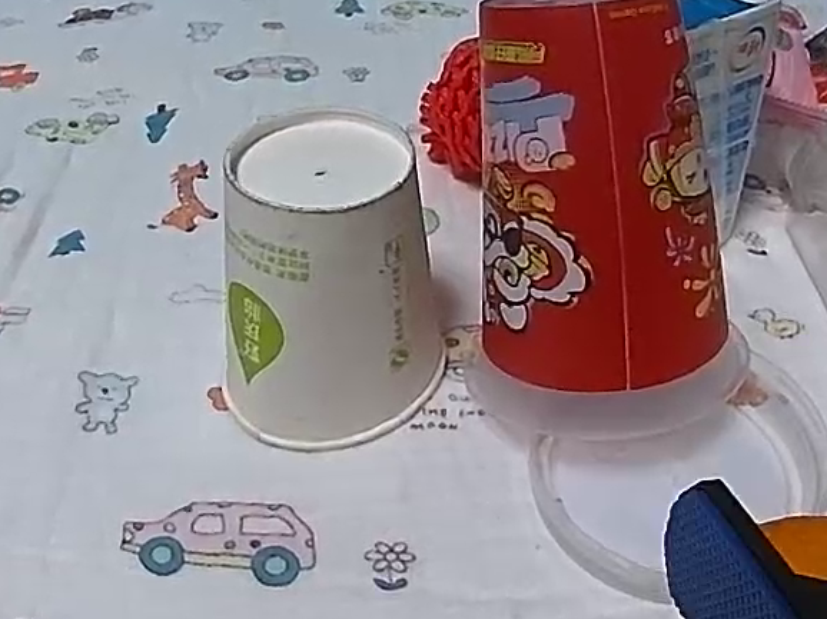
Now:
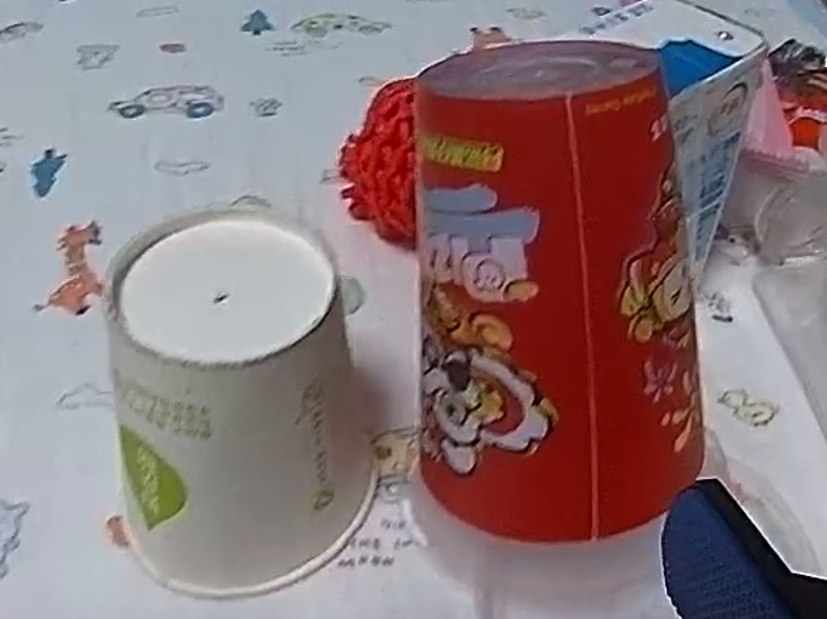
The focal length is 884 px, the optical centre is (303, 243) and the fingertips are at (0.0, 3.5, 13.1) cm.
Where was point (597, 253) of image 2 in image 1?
[623, 131]
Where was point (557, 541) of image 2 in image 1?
[596, 390]
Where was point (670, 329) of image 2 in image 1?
[687, 205]
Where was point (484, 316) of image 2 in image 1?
[532, 186]
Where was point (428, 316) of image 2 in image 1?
[489, 200]
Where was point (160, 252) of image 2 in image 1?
[268, 142]
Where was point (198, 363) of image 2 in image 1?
[300, 210]
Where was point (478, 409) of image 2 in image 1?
[529, 269]
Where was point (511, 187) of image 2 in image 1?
[551, 77]
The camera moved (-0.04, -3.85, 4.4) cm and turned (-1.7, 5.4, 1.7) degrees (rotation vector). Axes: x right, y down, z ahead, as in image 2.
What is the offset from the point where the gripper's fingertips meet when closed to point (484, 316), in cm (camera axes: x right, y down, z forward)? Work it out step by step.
In image 1: (532, 186)
Lens distortion: small
Corrected for the turn = (532, 186) rotated by (1.7, -5.4, -1.7) degrees = (443, 156)
Disparity in y = 156 - 316 = -160 px
Pixels from centre = 156 - 243 = -87 px
Depth = (focal length · move down - pixels from centre · move ahead) / disparity = (884 · (-3.85) - (-87) · 4.4) / (-160) = (-3403.4 - (-382.8)) / (-160) = -3020.6 / (-160) = 18.9 cm
Right of the camera = (x - centre x) · depth / focal length = (484 - 303) · 18.9 / 884 = 3.9 cm
Down from the camera = (y - centre y) · depth / focal length = (316 - 243) · 18.9 / 884 = 1.6 cm
From the fingertips = (right, down, depth) - fingertips = (3.9, 1.6, 18.9) - (0.0, 3.5, 13.1) = (3.9, -1.9, 5.8) cm
Between the fingers? no
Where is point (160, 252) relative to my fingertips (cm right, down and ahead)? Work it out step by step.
In image 1: (268, 142)
Lens distortion: small
Corrected for the turn = (268, 142) rotated by (1.7, -5.4, -1.7) degrees = (180, 117)
Disparity in y = 117 - 252 = -135 px
Pixels from centre = 117 - 243 = -126 px
Depth = (focal length · move down - pixels from centre · move ahead) / disparity = (884 · (-3.85) - (-126) · 4.4) / (-135) = (-3403.4 - (-554.4)) / (-135) = -2849 / (-135) = 21.1 cm
Right of the camera = (x - centre x) · depth / focal length = (160 - 303) · 21.1 / 884 = -3.4 cm
Down from the camera = (y - centre y) · depth / focal length = (252 - 243) · 21.1 / 884 = 0.2 cm
From the fingertips = (right, down, depth) - fingertips = (-3.4, 0.2, 21.1) - (0.0, 3.5, 13.1) = (-3.4, -3.3, 8.0) cm
Between the fingers? no
